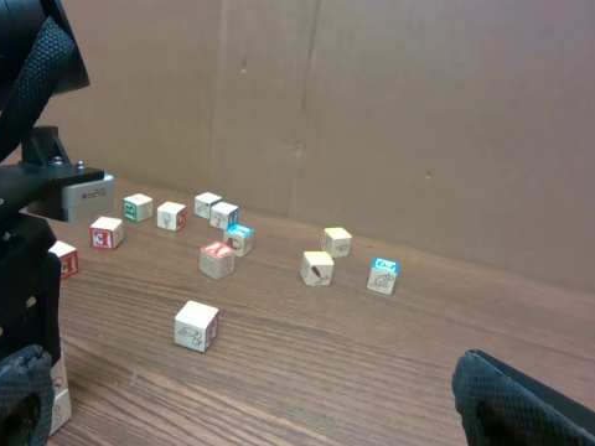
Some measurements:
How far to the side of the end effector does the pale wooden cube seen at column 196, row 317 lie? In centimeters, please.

6.1 centimeters left

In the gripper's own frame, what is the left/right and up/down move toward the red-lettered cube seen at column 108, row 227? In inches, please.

7.6 inches left, then 5.5 inches down

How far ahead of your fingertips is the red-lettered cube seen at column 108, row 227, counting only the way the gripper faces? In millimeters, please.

~374 millimeters

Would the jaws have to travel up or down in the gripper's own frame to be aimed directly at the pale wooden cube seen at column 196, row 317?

down

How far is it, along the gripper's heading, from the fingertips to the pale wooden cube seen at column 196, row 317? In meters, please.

~0.218 meters

